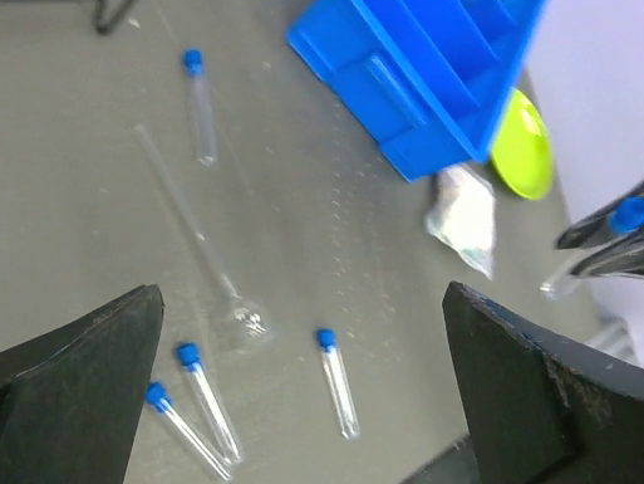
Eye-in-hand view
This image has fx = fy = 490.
Question: Someone directly in front of the camera, looking back at it, wants to face the small plastic bag at column 460, row 220. Should they turn right or left? Return JSON.
Answer: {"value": "left"}

Question: Is the small plastic bag at column 460, row 220 closer to the image's right edge than to its left edge? Return JSON.
Answer: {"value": "yes"}

